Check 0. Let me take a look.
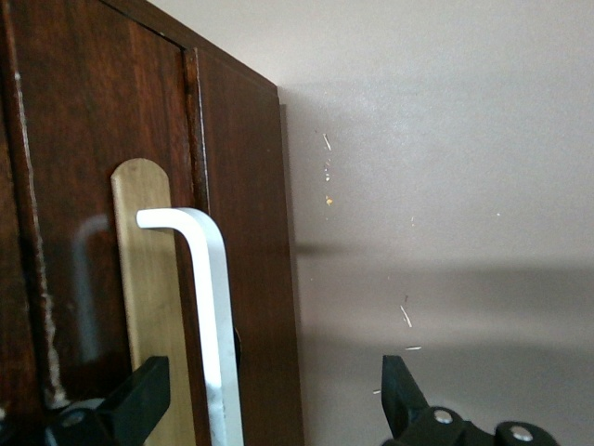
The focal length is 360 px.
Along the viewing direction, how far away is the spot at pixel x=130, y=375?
13.8 centimeters
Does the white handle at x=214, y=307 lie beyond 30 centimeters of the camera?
no
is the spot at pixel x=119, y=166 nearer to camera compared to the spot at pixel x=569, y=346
yes
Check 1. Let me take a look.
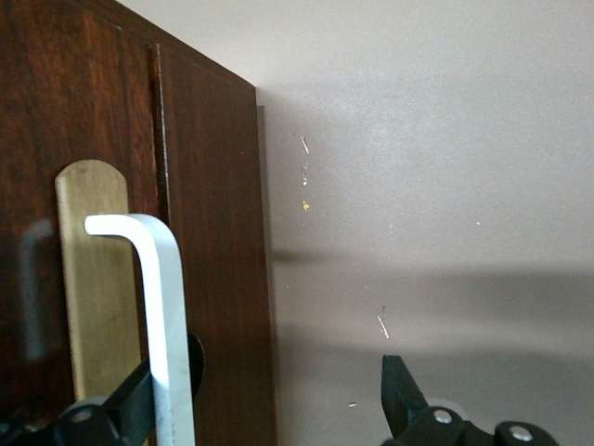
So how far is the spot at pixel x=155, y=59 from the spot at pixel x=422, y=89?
16.2 centimeters
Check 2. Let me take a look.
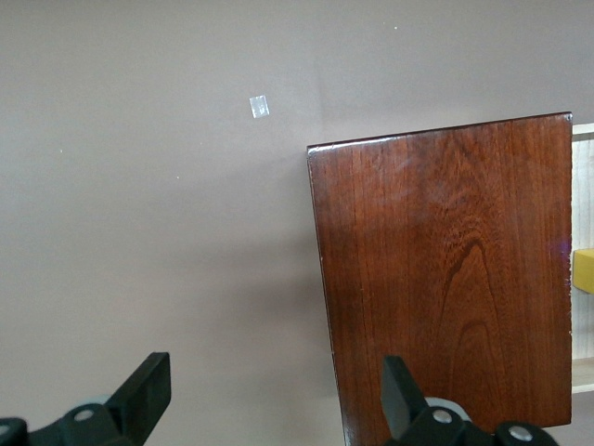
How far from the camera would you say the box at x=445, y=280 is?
36.9 centimeters
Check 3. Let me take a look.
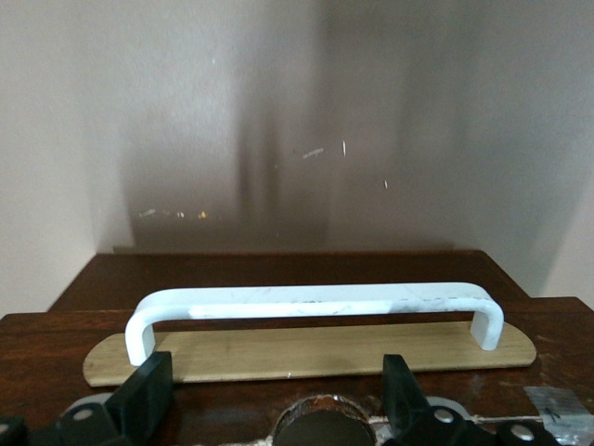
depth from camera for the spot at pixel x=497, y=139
28.6 centimeters
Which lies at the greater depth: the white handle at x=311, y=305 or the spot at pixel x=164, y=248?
the spot at pixel x=164, y=248
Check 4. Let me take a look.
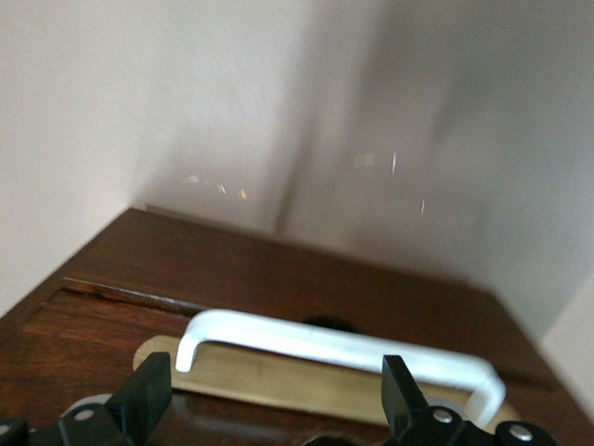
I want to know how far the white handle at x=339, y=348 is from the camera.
16.7 centimeters
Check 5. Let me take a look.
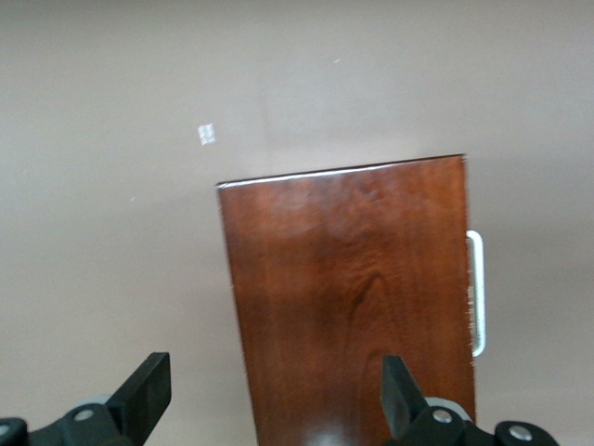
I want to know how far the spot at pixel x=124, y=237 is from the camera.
60.3 centimeters
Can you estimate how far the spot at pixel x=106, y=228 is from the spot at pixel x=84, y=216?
4.0 centimeters
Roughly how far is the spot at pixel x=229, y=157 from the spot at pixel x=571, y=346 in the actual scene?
65.6 centimeters
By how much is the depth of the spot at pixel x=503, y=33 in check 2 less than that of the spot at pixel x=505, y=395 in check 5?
10.4 centimeters
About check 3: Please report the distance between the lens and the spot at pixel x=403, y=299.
15.3 centimeters
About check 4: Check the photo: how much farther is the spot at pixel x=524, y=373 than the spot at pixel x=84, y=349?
5.8 centimeters
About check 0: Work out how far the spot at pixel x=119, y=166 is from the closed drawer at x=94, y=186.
1.4 centimeters
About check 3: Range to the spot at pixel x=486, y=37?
25.1 centimeters
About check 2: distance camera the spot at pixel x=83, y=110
53.9 centimeters
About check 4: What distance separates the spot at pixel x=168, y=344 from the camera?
18.6 centimeters
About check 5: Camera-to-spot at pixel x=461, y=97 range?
54.8 centimeters
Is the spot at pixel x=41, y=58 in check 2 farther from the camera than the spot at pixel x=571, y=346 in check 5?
no
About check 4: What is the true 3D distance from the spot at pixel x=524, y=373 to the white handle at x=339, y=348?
14.8 centimeters
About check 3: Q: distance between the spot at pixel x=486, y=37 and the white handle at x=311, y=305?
23.3 centimeters
